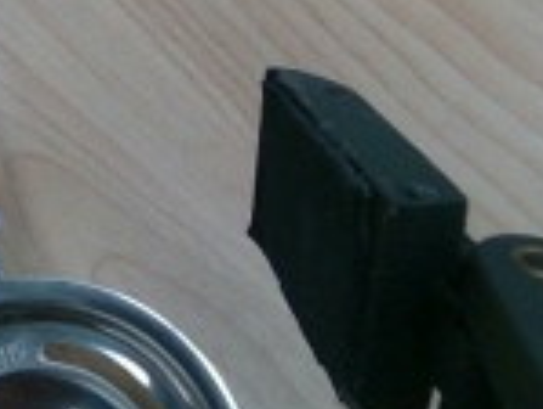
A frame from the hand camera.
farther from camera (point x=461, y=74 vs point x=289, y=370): point x=461, y=74
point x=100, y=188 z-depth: 168 mm
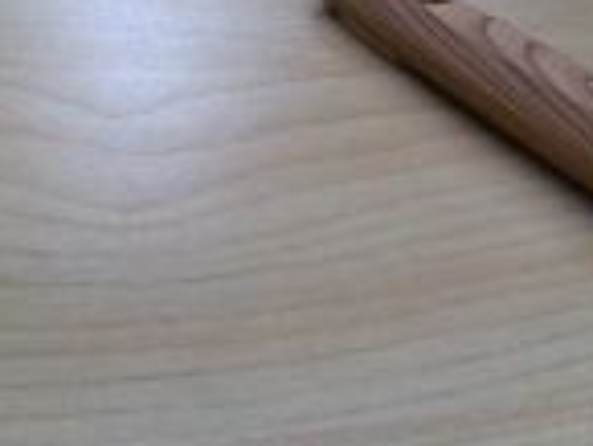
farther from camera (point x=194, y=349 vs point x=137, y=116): point x=137, y=116
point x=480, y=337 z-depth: 158 mm
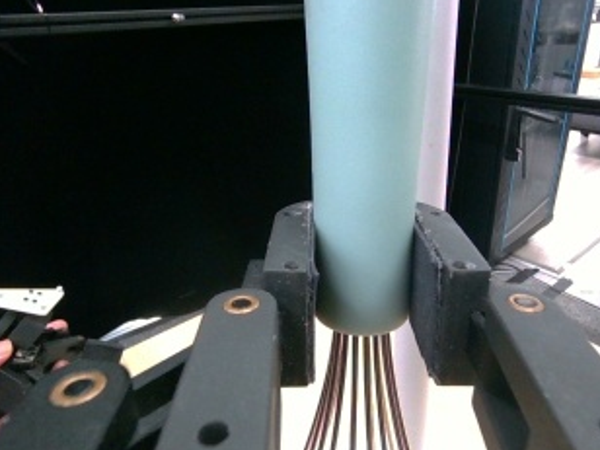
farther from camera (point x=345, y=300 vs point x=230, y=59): point x=230, y=59
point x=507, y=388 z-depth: 67 mm
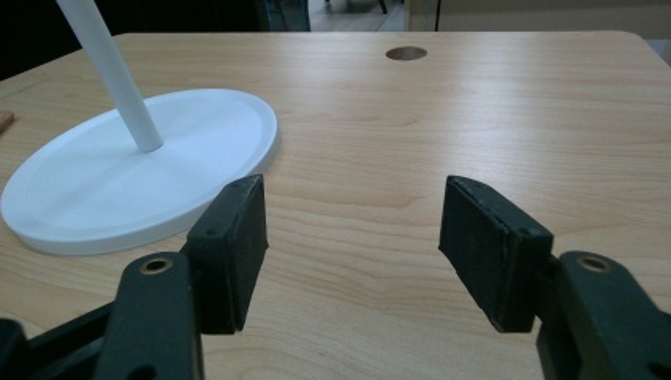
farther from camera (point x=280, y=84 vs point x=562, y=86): point x=280, y=84
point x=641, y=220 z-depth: 188 mm
